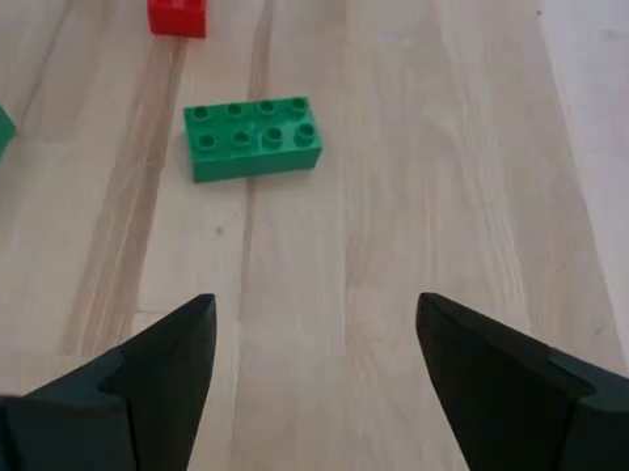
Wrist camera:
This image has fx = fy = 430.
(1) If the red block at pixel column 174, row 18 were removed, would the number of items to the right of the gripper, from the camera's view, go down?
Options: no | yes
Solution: no
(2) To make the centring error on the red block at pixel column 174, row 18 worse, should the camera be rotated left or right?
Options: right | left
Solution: right
